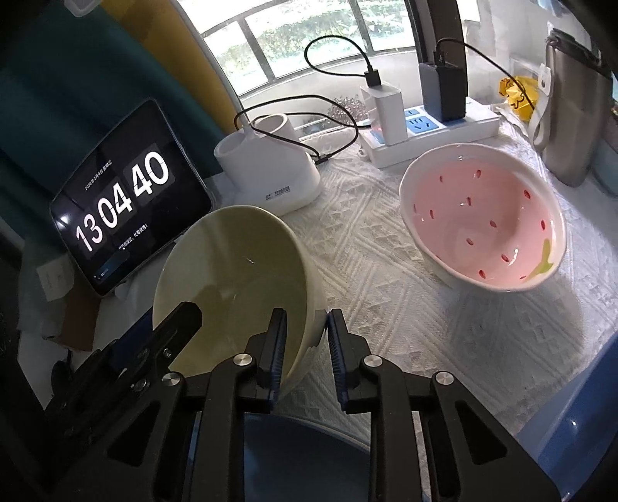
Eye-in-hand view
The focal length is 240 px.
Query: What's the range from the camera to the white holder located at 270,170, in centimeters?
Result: 23.8 centimeters
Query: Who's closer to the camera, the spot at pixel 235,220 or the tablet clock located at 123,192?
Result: the spot at pixel 235,220
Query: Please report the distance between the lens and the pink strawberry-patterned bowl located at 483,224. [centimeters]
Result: 15.3 centimeters
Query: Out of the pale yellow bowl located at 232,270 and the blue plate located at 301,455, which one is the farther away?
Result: the pale yellow bowl
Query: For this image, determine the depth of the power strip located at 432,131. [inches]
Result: 8.0 inches
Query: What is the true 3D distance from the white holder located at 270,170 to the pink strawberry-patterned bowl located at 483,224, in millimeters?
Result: 210 millimeters
